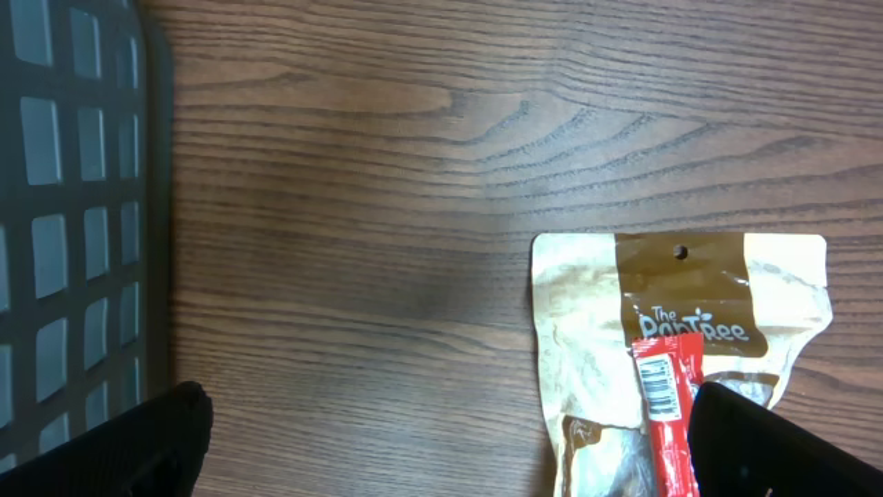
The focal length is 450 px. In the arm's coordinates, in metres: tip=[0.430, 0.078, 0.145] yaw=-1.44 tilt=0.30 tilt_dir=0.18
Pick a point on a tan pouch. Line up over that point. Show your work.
Tan pouch: at (587, 361)
Going straight down, the gripper lands at: (443, 266)
Error right in the image ≈ 0.076 m
Error up in the image ≈ -0.045 m
Image right, in the arm's axes = (cos(yaw), sin(yaw)) = (cos(-1.44), sin(-1.44)) = (0.130, -0.991)
Image up, in the arm's axes = (-sin(yaw), cos(yaw)) = (0.991, 0.130)
Move = error right * image right + error up * image up = 0.076 * (0.130, -0.991) + (-0.045) * (0.991, 0.130) = (-0.035, -0.081) m
Goal = tip + move = (0.430, 0.078) + (-0.035, -0.081) = (0.395, -0.003) m
Distance to move = sqrt((-0.035)^2 + (-0.081)^2) = 0.088 m
Lined up already (within 0.02 m)? 0.088 >= 0.02, so no
